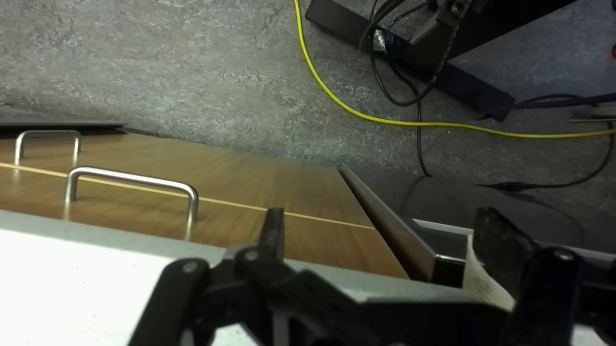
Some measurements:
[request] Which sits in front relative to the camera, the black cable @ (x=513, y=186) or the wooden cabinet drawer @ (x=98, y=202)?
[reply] The wooden cabinet drawer.
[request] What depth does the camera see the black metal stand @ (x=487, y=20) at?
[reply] ~50.8 cm.
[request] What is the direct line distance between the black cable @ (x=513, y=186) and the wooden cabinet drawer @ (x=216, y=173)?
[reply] ~86.3 cm.
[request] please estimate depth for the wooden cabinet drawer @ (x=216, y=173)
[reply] ~51.9 cm.
